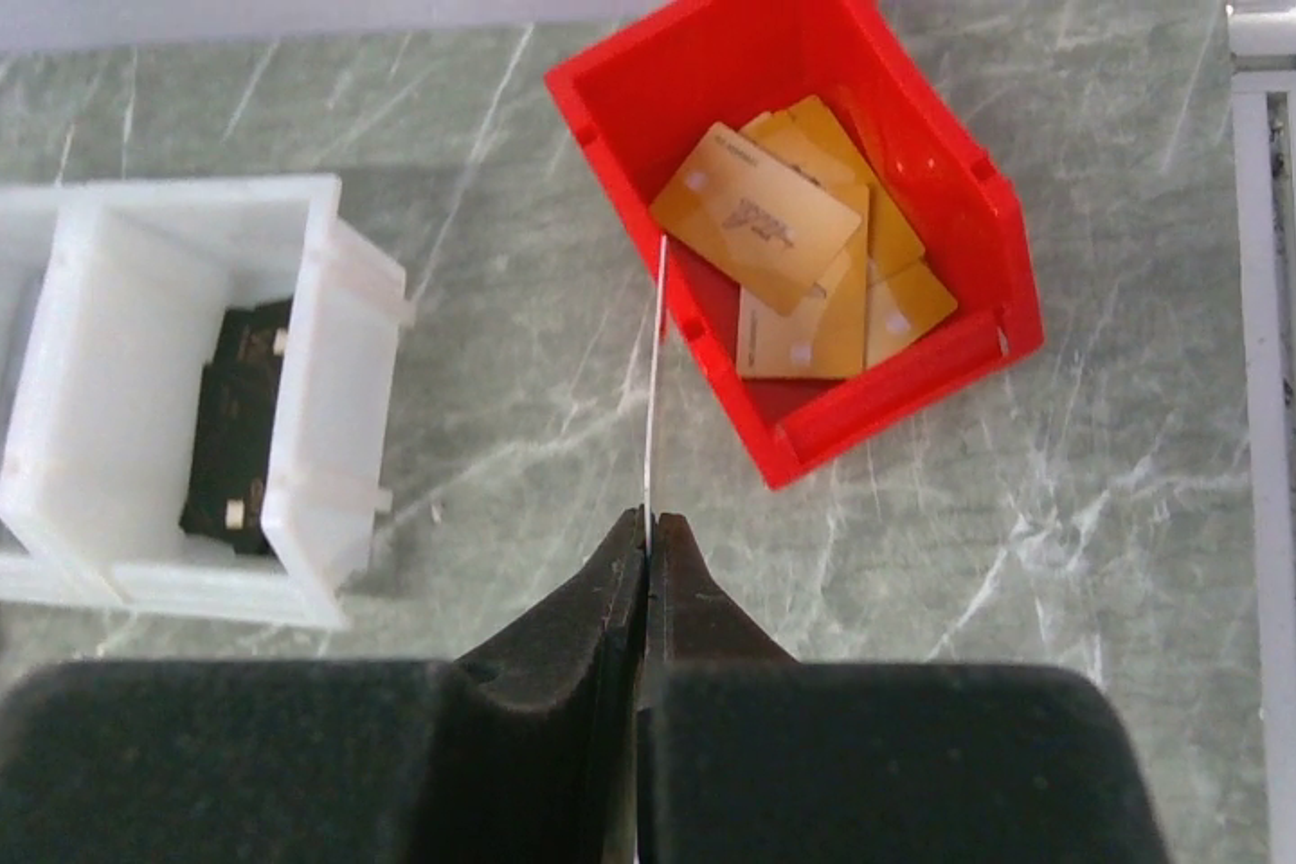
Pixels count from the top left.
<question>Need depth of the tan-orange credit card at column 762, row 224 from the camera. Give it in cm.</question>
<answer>Close to 34.6 cm.</answer>
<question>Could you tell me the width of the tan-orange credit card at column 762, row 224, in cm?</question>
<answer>Looks like 5.4 cm.</answer>
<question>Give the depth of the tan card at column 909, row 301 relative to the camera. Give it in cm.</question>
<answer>About 33.2 cm from the camera.</answer>
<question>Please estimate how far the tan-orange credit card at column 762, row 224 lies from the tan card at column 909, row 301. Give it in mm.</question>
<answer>Close to 73 mm.</answer>
